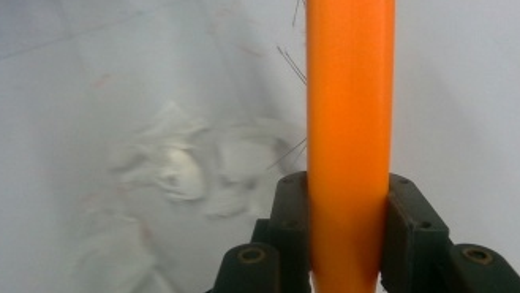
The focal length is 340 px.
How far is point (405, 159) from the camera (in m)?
0.23
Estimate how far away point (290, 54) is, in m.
0.24
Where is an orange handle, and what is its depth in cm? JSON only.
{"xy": [348, 16], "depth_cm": 8.0}
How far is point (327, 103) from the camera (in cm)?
8.5
